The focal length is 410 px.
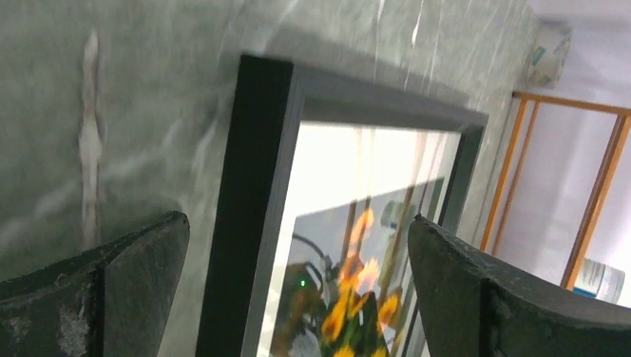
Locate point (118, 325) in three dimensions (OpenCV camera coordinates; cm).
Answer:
(-4.8, 3.5, 9.8)

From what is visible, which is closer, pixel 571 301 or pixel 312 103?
pixel 571 301

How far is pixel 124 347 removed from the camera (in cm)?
10.2

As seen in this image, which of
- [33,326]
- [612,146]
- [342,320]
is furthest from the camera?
[612,146]

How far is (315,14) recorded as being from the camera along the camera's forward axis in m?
0.184

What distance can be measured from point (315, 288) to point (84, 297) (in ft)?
0.569

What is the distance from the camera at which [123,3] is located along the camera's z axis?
4.40 inches

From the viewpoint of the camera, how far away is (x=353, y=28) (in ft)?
0.699

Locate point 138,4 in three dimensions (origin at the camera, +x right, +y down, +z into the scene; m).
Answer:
(-0.051, -0.050, 0.115)

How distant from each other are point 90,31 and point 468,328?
0.391ft

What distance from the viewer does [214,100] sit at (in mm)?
149

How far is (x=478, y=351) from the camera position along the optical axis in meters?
0.086

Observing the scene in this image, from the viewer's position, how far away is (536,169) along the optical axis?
0.832 metres

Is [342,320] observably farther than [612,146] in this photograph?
No

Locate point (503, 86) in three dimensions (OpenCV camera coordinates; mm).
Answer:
(263, -129, 573)

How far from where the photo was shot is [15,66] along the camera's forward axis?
0.095 metres

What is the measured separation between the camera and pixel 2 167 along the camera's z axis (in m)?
0.099

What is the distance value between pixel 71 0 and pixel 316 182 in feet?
0.453

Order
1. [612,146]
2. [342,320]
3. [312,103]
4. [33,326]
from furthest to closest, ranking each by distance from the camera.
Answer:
1. [612,146]
2. [342,320]
3. [312,103]
4. [33,326]

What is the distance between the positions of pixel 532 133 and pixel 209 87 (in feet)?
2.684

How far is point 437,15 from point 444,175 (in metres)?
0.164

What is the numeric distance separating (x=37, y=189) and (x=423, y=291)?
11.3 cm

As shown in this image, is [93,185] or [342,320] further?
[342,320]
